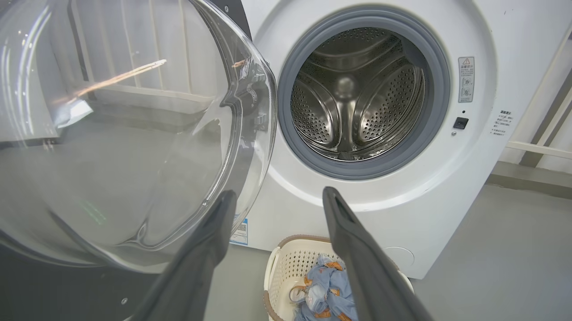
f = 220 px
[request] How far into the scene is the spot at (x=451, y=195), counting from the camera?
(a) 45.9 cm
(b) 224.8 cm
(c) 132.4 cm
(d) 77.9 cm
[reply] a
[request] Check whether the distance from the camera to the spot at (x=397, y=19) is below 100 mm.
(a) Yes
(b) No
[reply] b
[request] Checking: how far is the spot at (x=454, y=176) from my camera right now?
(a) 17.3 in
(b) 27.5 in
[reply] a
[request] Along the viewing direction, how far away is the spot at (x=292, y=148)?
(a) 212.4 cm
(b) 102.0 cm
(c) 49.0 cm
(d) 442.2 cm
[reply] c
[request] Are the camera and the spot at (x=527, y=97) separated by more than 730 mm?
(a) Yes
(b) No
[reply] b
